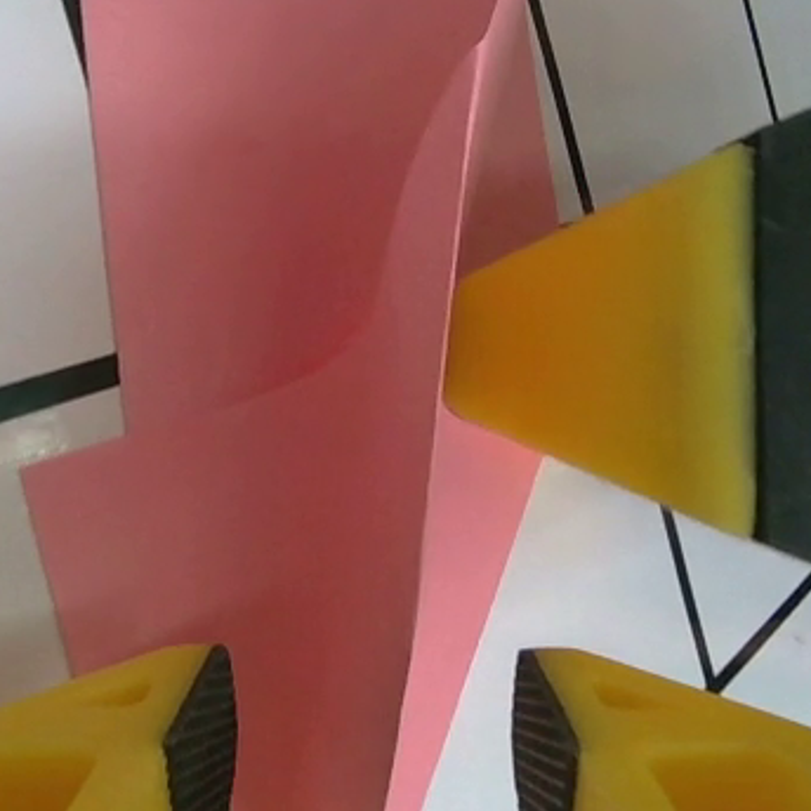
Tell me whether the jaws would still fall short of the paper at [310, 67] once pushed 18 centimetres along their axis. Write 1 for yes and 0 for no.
0
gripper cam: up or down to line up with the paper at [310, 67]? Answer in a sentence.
In image space, the end effector points at the paper at [310, 67] after moving up.
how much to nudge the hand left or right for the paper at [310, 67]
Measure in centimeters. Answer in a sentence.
Centering the tool tip on the paper at [310, 67] calls for a sideways translation of 1.0 centimetres left.
